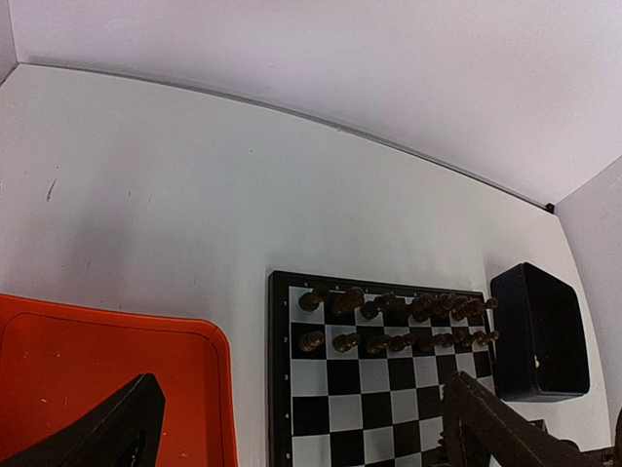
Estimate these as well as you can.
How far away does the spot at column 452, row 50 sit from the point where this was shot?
14.5in.
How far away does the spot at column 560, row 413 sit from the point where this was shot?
14.7in.
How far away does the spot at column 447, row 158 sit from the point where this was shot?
22.0in.
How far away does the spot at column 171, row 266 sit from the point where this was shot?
10.6in.
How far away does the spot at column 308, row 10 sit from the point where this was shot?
12.8in.
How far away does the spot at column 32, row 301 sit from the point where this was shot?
6.3in.
